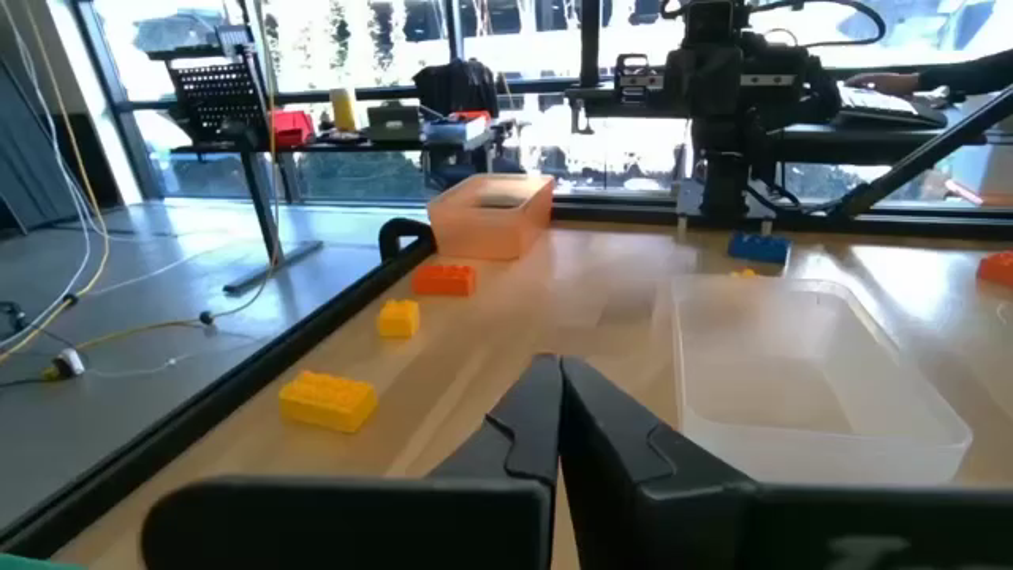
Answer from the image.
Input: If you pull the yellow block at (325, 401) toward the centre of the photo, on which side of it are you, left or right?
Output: right
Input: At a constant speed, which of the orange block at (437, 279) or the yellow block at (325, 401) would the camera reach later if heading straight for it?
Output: the orange block
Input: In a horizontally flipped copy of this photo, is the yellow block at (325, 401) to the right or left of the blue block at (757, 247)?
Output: right
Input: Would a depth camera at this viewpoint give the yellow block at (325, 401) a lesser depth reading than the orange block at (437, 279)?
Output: yes
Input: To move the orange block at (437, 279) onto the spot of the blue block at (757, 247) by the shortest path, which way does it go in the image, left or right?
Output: right
